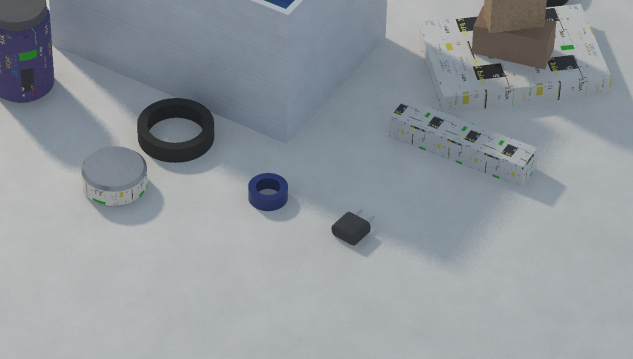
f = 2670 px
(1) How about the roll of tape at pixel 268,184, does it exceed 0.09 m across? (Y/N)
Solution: N
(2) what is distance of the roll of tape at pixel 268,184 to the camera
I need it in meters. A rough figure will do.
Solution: ~3.5 m
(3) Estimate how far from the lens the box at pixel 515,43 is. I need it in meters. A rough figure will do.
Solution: ~3.6 m
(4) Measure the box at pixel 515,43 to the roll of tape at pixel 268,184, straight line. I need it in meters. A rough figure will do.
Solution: ~0.4 m
